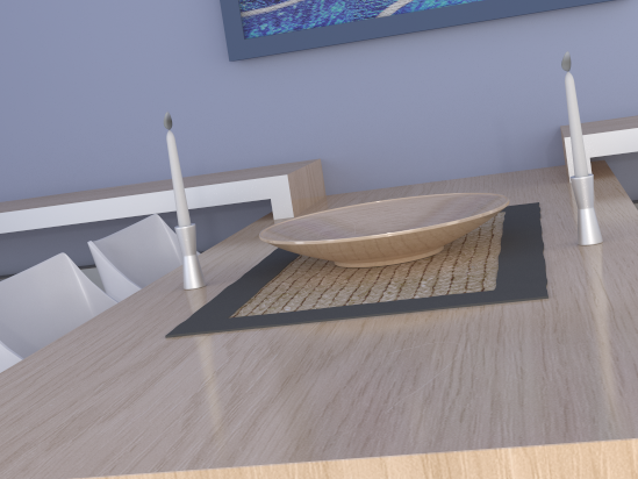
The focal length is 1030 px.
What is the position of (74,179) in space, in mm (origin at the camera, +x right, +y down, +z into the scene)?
(-835, -205, 3526)

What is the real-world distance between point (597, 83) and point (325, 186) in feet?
2.99

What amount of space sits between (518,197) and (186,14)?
135 cm

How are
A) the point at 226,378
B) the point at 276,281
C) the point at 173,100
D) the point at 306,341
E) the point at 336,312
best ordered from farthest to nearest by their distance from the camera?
the point at 173,100 → the point at 276,281 → the point at 336,312 → the point at 306,341 → the point at 226,378

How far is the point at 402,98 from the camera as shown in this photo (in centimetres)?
325

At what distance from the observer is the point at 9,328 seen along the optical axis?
2120mm

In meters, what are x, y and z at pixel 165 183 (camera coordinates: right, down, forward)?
(-0.49, -0.18, 3.30)

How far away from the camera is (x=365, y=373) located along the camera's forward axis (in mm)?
1261

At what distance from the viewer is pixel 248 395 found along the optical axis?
1245mm

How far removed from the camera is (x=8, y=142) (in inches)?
140

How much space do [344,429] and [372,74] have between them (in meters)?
2.30

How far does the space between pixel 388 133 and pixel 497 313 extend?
1.88 meters

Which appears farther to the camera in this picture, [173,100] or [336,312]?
[173,100]

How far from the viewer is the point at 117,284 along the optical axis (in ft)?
7.99

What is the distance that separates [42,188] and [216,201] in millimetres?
901

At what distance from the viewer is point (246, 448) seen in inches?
41.8

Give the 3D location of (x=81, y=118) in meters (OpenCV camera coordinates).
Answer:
(-0.80, -0.41, 3.48)

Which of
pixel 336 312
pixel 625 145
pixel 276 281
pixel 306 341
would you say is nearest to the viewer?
pixel 306 341

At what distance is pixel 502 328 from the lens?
1.37 m

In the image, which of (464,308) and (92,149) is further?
(92,149)

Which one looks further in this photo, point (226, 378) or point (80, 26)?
point (80, 26)

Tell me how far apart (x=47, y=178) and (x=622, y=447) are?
2906 mm

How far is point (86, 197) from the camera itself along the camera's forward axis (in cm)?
321
